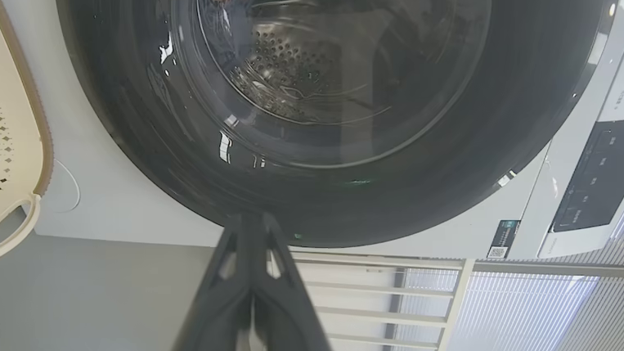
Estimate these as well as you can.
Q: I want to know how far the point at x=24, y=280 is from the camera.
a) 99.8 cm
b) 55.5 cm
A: b
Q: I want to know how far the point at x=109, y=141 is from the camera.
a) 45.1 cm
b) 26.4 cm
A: a
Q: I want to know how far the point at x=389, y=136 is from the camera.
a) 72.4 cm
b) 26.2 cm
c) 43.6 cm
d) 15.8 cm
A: c
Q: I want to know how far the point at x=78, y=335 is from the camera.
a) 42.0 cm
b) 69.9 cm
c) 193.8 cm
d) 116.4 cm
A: b
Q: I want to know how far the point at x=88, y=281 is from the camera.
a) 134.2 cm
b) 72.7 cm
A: b
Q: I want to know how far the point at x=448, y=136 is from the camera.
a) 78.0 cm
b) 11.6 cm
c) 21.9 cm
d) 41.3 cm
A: d
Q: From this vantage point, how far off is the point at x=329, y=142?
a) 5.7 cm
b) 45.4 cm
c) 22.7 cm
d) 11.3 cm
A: b
